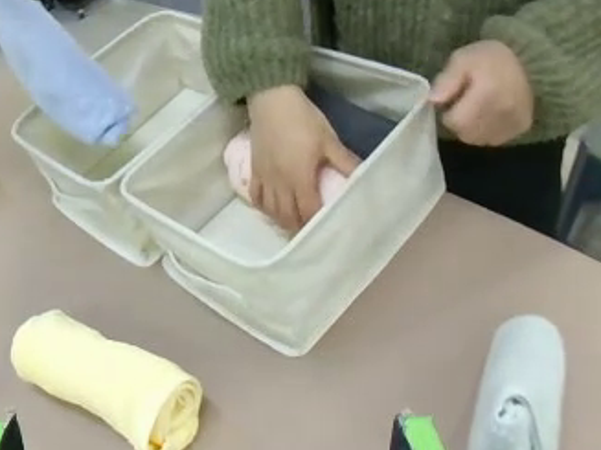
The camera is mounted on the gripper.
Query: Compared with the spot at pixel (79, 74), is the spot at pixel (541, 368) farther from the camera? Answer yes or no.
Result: No.
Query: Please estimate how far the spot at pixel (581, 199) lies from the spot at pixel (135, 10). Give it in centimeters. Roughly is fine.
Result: Roughly 231 centimetres.
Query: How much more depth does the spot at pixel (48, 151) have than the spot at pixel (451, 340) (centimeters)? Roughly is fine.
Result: Roughly 20 centimetres.
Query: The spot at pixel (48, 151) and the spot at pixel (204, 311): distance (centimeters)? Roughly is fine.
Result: Roughly 32 centimetres.
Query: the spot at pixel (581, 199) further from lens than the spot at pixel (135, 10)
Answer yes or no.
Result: No.
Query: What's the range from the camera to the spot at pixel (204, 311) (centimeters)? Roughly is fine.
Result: Roughly 71 centimetres.
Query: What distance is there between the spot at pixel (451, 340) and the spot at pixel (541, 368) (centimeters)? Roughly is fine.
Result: Roughly 12 centimetres.
